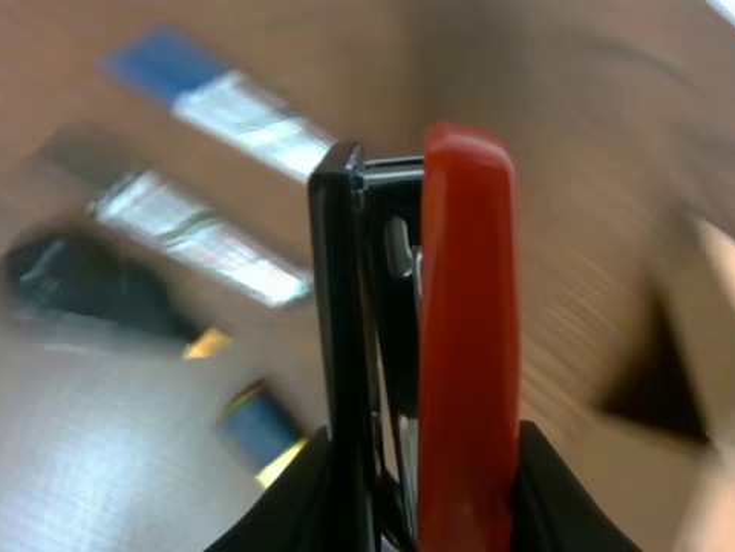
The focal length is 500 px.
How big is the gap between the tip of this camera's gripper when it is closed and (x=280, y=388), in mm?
186

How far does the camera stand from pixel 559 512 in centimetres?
6.0

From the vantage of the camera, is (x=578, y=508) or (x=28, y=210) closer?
(x=578, y=508)

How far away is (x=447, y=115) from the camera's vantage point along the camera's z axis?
0.29 meters

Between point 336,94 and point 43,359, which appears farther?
point 336,94

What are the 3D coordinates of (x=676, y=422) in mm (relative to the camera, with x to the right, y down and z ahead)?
(212, 101, 321)

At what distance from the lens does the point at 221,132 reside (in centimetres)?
26.8

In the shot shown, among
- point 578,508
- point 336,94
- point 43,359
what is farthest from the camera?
point 336,94

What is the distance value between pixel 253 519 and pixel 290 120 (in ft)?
0.80

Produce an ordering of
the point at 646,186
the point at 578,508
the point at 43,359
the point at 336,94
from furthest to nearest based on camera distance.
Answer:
the point at 646,186, the point at 336,94, the point at 43,359, the point at 578,508

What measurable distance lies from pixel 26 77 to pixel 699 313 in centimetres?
42.0

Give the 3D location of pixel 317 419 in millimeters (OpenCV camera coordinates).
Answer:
(-26, 78, 274)

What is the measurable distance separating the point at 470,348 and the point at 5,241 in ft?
0.85

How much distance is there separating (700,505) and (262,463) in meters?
0.30

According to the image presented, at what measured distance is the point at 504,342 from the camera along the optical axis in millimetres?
67

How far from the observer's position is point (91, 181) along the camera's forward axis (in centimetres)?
25.6

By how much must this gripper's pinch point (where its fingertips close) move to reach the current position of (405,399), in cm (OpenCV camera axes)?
(-0.2, -1.4, -1.6)

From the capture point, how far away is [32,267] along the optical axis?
24.9 cm

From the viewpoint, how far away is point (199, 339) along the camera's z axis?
0.865ft

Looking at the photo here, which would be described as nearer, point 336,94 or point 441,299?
point 441,299

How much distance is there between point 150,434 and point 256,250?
10.5 centimetres

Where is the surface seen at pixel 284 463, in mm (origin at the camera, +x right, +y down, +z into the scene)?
(-43, 99, 267)

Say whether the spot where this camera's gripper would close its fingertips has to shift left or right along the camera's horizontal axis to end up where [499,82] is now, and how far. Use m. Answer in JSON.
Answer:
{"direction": "right", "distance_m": 0.074}

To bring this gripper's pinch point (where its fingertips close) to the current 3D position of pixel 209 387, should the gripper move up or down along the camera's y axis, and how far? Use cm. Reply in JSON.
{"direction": "down", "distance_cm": 2.3}

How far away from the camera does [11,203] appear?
0.818ft

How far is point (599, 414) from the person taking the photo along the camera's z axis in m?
0.31

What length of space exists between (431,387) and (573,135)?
29.3 centimetres
